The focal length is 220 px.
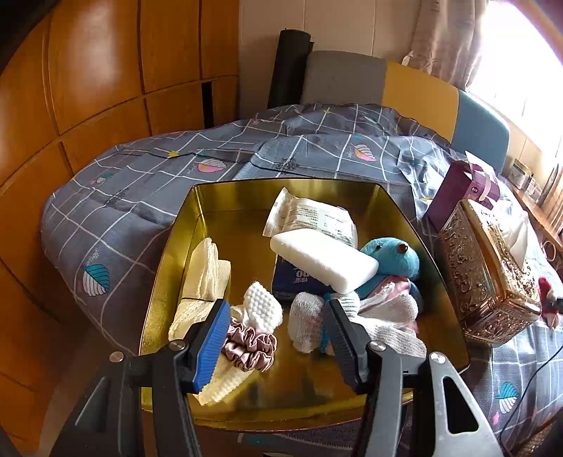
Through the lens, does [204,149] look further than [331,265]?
Yes

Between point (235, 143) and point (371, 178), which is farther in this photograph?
point (235, 143)

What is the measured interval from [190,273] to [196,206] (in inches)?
4.74

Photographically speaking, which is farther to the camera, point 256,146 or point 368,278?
point 256,146

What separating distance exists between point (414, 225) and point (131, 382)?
37.1cm

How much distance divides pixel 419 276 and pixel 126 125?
959mm

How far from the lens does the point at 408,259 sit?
7.02 inches

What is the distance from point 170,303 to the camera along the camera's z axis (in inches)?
7.76

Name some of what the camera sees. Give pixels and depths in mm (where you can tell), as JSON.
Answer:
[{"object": "gold tin", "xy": [211, 200], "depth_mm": 299}, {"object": "ornate gold tissue box", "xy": [486, 278]}, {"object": "white sponge", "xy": [324, 260], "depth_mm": 179}, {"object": "white knobbly sock", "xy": [262, 308], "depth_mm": 163}, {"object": "blue plush toy", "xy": [394, 257], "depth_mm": 181}, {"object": "mauve satin scrunchie", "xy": [250, 346], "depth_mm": 138}]

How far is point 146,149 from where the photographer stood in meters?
0.528

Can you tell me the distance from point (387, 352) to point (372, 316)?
0.370ft

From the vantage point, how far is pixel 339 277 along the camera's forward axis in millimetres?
163

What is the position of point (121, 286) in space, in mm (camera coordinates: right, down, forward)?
(-197, 53, 221)

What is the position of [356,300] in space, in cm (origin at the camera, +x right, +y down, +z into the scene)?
(6.4, 4.4, 16.1)

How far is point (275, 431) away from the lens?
0.315ft

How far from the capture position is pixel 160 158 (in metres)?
0.474

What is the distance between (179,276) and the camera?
0.741 ft

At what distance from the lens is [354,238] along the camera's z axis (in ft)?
0.864
